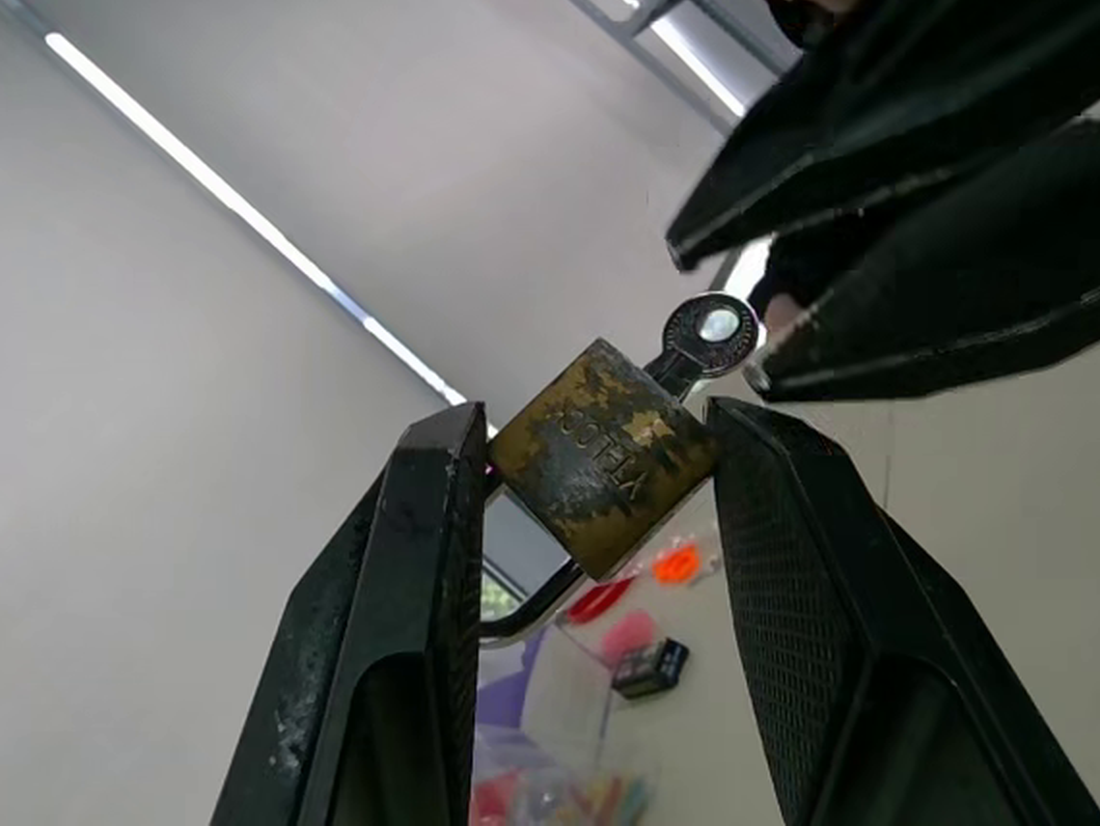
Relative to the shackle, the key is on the right in the image.
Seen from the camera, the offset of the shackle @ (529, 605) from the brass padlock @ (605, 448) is 10 millimeters left, 24 millimeters down and 10 millimeters forward.
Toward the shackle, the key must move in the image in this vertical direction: down.
